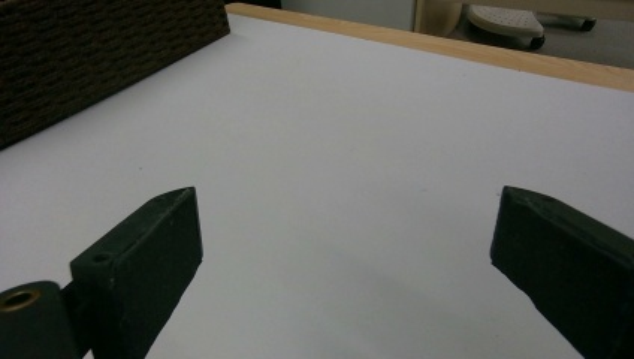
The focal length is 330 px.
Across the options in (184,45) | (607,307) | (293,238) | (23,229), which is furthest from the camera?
(184,45)

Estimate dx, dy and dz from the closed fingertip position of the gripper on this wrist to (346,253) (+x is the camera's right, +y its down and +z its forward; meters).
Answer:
(0.011, 0.044, 0.110)

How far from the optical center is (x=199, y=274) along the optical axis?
22.4cm

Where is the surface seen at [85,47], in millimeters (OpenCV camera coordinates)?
(-269, -154, 376)

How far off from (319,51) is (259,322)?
1.201ft

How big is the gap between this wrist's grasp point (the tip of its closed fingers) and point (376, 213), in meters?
0.138

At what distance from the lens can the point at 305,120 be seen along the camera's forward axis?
0.338m

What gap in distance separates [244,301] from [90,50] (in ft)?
1.193

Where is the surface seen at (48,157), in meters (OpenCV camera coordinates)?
(-0.283, -0.023, 0.341)

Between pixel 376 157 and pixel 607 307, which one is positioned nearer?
pixel 607 307

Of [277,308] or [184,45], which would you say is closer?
[277,308]

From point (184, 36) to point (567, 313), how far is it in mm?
520

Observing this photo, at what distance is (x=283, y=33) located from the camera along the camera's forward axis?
1.666 feet

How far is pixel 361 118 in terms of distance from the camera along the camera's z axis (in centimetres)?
32.9

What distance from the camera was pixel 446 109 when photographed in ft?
1.062

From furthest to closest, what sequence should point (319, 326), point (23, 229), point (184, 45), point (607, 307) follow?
point (184, 45)
point (23, 229)
point (319, 326)
point (607, 307)

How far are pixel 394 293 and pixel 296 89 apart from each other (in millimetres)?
267

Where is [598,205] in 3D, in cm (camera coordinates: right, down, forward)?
(19.9, 1.9, 22.7)

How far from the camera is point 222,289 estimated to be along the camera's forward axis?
0.214m

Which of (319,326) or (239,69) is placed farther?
(239,69)

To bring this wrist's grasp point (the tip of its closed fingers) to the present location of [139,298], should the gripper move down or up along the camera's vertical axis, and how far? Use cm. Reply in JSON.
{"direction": "down", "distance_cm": 1.8}

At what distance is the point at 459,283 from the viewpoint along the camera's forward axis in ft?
0.653

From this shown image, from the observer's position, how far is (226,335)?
0.193 metres

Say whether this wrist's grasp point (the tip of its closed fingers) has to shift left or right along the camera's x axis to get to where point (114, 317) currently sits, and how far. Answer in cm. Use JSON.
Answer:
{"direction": "left", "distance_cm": 4.7}

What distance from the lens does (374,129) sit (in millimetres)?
315

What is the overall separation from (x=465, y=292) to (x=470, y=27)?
1.932 meters

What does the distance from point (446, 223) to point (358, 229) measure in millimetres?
63
